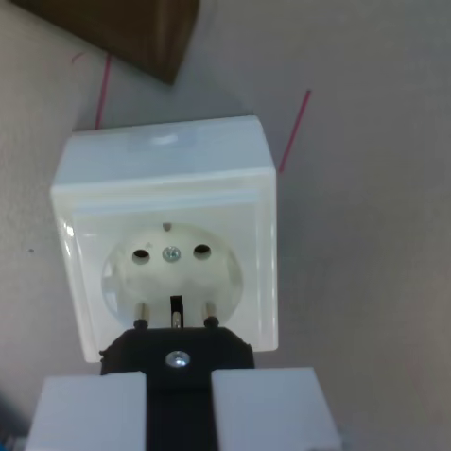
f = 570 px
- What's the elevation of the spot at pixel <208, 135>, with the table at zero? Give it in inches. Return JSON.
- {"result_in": 0.7}
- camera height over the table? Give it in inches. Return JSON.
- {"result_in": 7.5}
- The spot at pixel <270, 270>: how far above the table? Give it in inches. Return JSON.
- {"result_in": 2.0}
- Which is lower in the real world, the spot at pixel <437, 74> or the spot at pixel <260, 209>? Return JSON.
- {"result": "spot at pixel <437, 74>"}
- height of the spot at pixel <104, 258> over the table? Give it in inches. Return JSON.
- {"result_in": 2.1}
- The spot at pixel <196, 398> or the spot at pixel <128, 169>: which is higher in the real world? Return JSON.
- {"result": "spot at pixel <196, 398>"}
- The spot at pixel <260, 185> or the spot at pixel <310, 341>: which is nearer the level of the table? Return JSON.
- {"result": "spot at pixel <310, 341>"}
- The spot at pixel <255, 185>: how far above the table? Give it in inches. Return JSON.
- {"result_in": 2.0}
